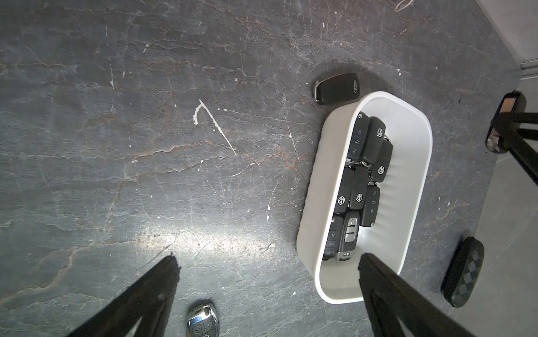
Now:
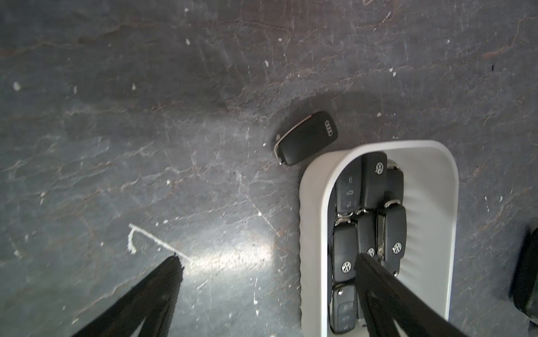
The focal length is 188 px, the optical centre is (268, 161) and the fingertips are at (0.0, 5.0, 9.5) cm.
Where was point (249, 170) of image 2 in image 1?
[292, 97]
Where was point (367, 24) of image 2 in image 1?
[390, 30]
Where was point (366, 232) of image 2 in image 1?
[359, 179]
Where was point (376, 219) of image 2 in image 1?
[369, 173]
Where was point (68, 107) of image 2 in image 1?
out of view
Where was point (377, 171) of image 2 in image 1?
[378, 134]
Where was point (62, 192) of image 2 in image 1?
[161, 50]
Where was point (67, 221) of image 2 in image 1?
[157, 75]
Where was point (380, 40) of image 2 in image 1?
[396, 45]
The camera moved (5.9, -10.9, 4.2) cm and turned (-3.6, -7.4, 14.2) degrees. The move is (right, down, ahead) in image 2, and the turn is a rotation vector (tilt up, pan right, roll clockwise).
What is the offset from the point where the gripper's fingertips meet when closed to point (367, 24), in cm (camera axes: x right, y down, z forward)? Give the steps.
Same point in image 1: (390, 30)
Lens distortion: small
Without the rotation = (390, 30) rotated by (3.6, 7.4, -14.2) degrees = (391, -35)
Shift in y = -35 - 24 = -59 px
Pixels from centre = -35 - 161 = -196 px
Depth = (focal length * move down - pixels from centre * move ahead) / shift = (188 * (-10.9) - (-196) * 4.2) / (-59) = (-2049.2 - (-823.2)) / (-59) = -1226 / (-59) = 20.8 cm
Right of the camera ~ 10.9 cm
Down from the camera ~ -14.2 cm
Offset = (right, down, depth) - fingertips = (10.9, -14.2, 20.8) - (0.0, 5.0, 9.5) = (10.9, -19.2, 11.3) cm
Between the fingers? no
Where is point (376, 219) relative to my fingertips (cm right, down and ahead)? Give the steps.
Same point in image 1: (369, 173)
Lens distortion: small
Without the rotation = (369, 173) rotated by (3.6, 7.4, -14.2) degrees = (401, 131)
Shift in y = 131 - 219 = -88 px
Pixels from centre = 131 - 161 = -30 px
Depth = (focal length * move down - pixels from centre * move ahead) / shift = (188 * (-10.9) - (-30) * 4.2) / (-88) = (-2049.2 - (-126)) / (-88) = -1923.2 / (-88) = 21.9 cm
Right of the camera ~ 12.6 cm
Down from the camera ~ 6.3 cm
Offset = (right, down, depth) - fingertips = (12.6, 6.3, 21.9) - (0.0, 5.0, 9.5) = (12.6, 1.3, 12.4) cm
Between the fingers? no
